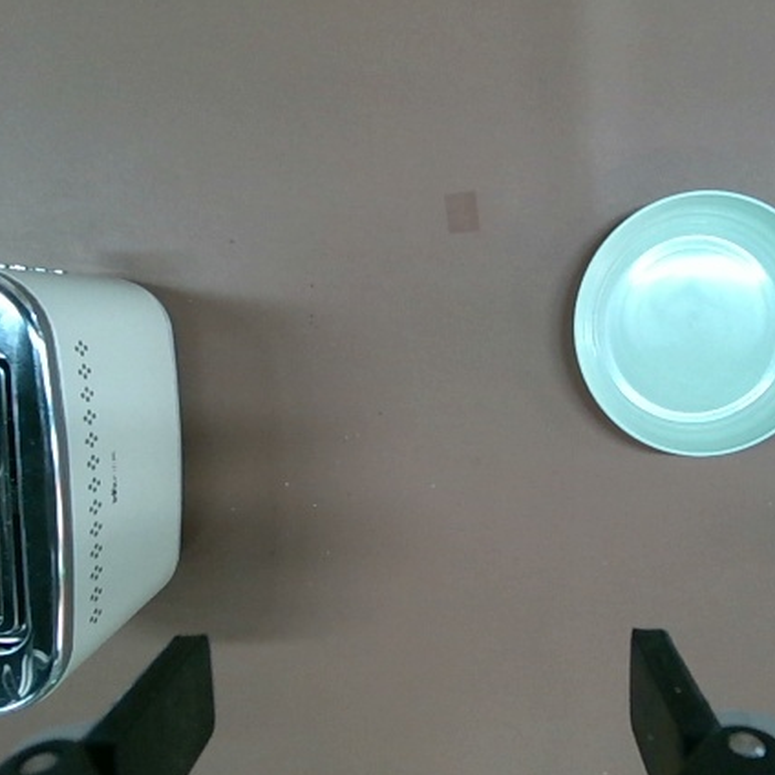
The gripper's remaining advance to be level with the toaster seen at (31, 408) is twenty centimetres.
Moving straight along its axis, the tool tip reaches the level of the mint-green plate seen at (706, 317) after thirty-nine centimetres.
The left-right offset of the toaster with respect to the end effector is twenty-two centimetres to the left.
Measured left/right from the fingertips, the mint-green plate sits nineteen centimetres to the right.
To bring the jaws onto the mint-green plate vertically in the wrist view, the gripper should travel eight centimetres up.
